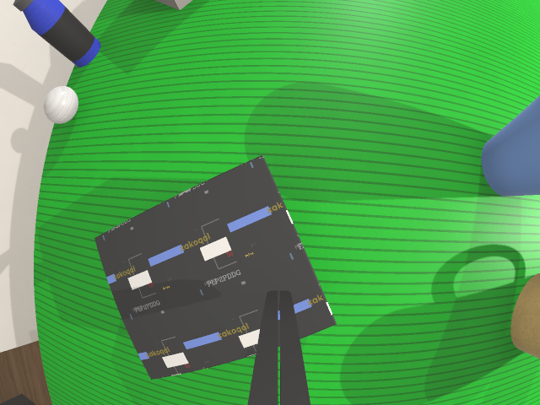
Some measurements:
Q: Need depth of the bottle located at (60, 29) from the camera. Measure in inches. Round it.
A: About 7 in.
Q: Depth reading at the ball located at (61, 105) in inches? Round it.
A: About 8 in.
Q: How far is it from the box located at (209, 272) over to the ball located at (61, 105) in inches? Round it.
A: About 10 in.
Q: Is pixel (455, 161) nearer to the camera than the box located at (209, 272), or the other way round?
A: The box located at (209, 272).
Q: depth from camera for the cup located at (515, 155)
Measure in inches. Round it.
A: About 5 in.
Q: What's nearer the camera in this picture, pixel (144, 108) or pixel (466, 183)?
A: Pixel (466, 183).
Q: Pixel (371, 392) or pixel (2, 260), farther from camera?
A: Pixel (2, 260).
